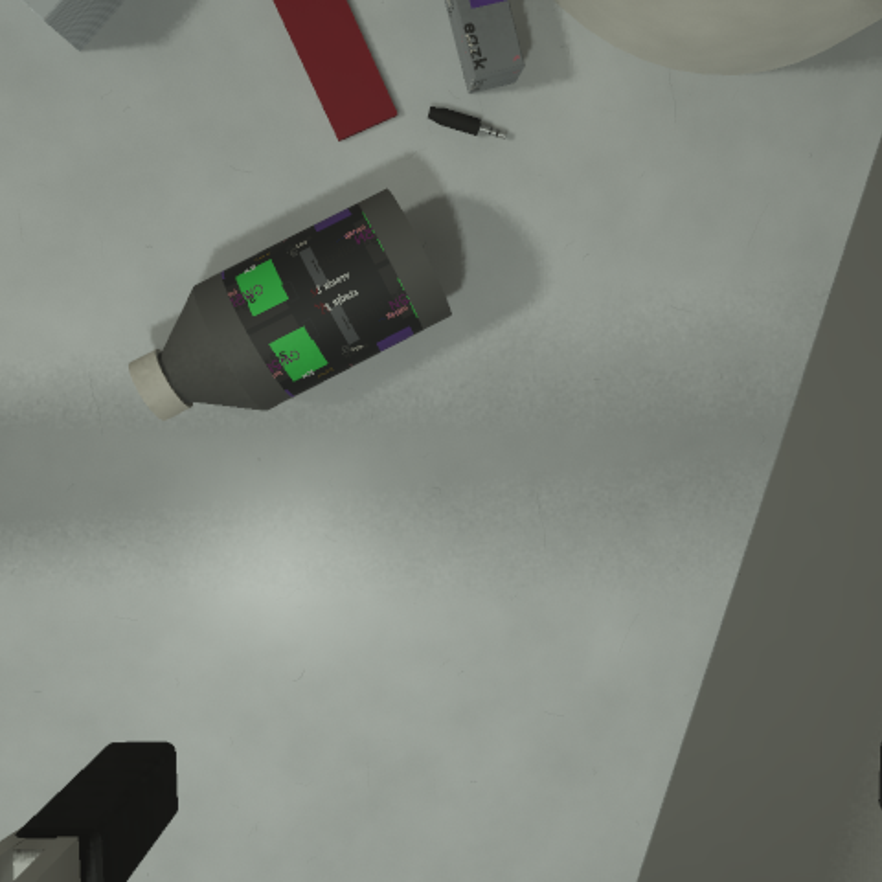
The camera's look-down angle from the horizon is 81 deg.
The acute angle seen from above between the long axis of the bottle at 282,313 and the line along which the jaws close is 27 deg.
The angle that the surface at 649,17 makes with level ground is 90 deg.
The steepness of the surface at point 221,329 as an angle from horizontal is 14 deg.
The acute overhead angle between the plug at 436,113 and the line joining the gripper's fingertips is 15 deg.
